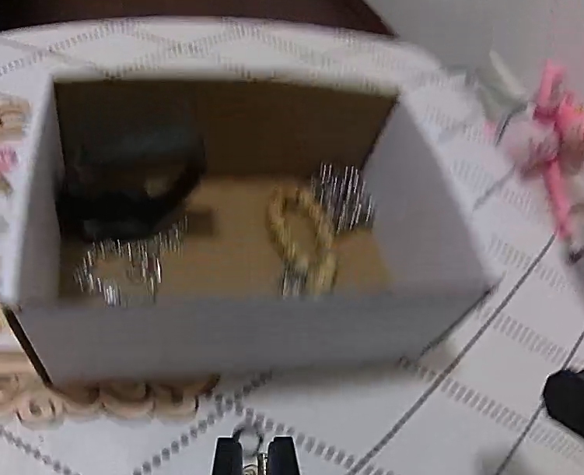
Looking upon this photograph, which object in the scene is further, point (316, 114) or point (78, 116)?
point (316, 114)

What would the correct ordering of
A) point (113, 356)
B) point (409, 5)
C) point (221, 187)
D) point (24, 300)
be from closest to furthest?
point (24, 300), point (113, 356), point (221, 187), point (409, 5)

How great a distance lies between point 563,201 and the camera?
76.6 centimetres

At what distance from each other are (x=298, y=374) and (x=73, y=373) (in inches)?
3.91

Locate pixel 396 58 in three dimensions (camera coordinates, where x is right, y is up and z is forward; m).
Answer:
(0.100, 0.171, 0.424)

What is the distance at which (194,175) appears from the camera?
209 mm

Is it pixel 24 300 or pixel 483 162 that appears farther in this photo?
pixel 483 162

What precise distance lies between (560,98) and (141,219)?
80.8 cm

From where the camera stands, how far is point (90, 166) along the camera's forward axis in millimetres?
191

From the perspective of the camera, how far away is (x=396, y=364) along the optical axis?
0.746 ft

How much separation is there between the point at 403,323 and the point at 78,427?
0.462ft

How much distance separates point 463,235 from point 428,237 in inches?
1.07

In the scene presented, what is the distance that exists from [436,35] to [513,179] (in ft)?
3.101

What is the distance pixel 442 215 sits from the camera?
8.45 inches

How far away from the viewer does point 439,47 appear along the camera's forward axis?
1.135 m

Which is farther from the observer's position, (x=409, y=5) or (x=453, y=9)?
(x=409, y=5)

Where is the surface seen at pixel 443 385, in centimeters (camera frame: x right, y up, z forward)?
(7.9, -7.3, 22.7)

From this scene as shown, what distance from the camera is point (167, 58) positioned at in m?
0.334

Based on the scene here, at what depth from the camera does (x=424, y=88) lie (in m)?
0.403

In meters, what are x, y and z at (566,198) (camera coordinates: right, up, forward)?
(0.510, 0.094, 0.786)

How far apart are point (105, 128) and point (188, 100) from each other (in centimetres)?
4.3

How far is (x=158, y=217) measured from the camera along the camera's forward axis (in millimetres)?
224

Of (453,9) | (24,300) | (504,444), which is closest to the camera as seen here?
(24,300)
